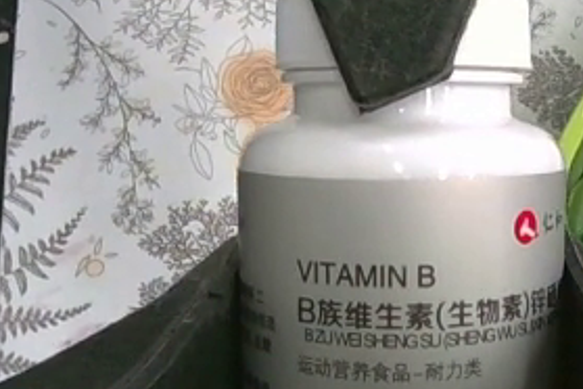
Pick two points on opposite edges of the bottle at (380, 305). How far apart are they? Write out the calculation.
Real size ≈ 4.5 cm
Edges: (241, 305), (556, 305)
Apparent size = 556 − 241 = 315 px
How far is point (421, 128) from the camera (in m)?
0.11
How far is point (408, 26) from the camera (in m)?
0.10
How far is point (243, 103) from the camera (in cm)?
40.0
